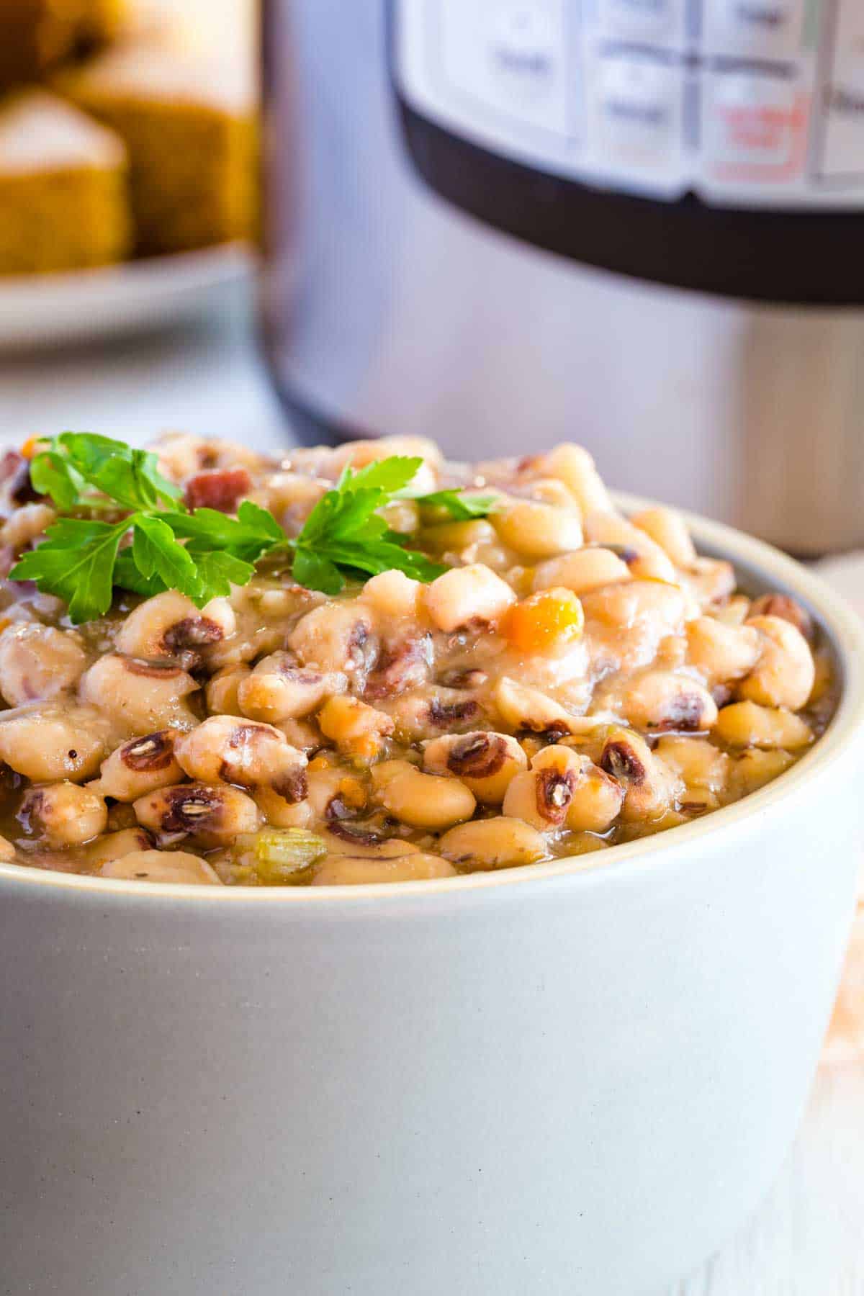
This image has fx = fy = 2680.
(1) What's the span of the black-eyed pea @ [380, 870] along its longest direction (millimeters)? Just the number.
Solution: 16
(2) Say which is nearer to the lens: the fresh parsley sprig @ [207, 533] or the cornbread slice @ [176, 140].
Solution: fresh parsley sprig
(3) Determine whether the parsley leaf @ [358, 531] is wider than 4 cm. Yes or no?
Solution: No
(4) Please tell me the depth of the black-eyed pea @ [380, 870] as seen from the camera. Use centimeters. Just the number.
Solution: 30.9
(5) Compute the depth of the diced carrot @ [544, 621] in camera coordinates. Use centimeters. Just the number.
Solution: 34.1
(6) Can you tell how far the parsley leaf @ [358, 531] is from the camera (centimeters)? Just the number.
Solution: 35.2
